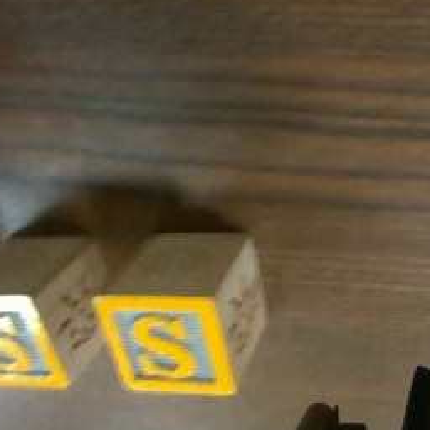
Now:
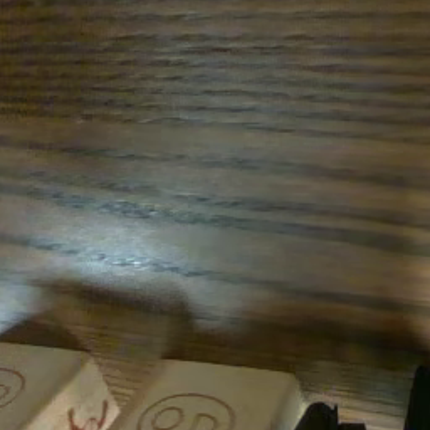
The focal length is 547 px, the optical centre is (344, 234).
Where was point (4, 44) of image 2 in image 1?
[55, 0]
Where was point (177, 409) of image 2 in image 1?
[168, 254]
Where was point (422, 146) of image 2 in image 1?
[328, 63]
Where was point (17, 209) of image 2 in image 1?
[49, 122]
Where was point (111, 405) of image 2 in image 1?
[108, 276]
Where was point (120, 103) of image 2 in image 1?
[135, 40]
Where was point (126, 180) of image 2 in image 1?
[136, 95]
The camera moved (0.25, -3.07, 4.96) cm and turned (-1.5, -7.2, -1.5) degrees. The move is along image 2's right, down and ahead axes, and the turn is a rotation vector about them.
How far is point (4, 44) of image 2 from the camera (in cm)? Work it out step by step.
In image 1: (55, 0)
Lens distortion: too large to triangulate
Estimated depth ≈ 8.4 cm
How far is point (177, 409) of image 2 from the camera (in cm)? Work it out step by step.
In image 1: (168, 254)
Lens distortion: small
Corrected for the turn = (168, 254) rotated by (1.5, 7.2, 1.5) degrees = (241, 236)
Disparity in y = 236 − 409 = -173 px
Pixels from centre = 236 − 234 = 2 px
Depth = (focal length × move down − pixels from centre × move ahead) / disparity = (547 × (-3.07) − 2 × 4.96) / (-173) = (-1679.29 − 9.92) / (-173) = -1689.21 / (-173) = 9.8 cm
